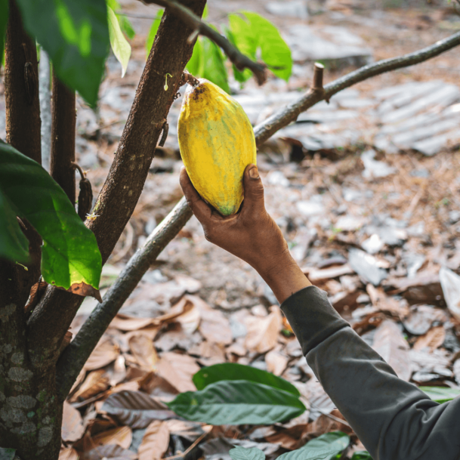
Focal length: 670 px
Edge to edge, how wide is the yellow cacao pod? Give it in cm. 8.6
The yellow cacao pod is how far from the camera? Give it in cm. 76.7
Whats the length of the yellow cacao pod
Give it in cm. 16.0
